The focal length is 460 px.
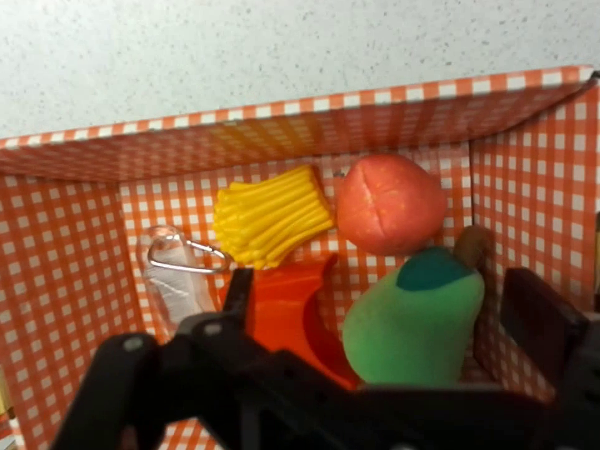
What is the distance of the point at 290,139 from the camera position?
0.639 feet

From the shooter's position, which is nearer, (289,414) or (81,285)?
(289,414)

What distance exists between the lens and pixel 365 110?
5.98 inches

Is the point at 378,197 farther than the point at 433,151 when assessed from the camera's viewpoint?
No

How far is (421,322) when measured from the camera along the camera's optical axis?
7.27 inches

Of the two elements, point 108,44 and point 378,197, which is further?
point 108,44

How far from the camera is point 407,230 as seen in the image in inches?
8.34

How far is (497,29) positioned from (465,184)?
79 millimetres

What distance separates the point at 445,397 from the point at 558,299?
58 mm

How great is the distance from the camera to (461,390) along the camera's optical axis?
9.7 centimetres

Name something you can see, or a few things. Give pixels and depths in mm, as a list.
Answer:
- orange-and-white checked open-topped box (40, 250): 230 mm

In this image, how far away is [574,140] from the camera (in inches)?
6.05

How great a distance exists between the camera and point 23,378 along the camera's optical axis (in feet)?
0.712

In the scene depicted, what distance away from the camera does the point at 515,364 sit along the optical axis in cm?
21.5

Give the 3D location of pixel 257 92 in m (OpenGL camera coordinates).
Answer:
(-0.025, 0.076, -0.262)

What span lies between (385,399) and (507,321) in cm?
8.3

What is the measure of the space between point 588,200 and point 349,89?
0.140m

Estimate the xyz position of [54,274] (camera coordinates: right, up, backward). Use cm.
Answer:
(-12.9, -2.6, -23.7)
